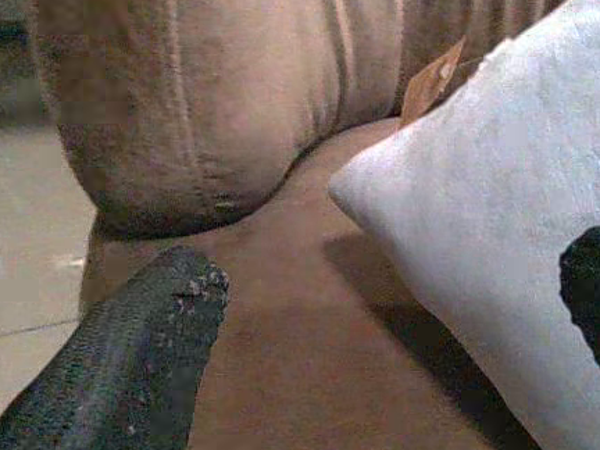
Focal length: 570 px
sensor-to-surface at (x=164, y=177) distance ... 0.389 metres
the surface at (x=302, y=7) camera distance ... 0.433 metres
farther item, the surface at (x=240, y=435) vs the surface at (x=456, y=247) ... the surface at (x=240, y=435)
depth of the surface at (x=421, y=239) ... 0.250 metres
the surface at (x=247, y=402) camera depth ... 0.327 metres
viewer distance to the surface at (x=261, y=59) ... 0.394 metres
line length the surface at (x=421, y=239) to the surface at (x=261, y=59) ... 0.204 metres
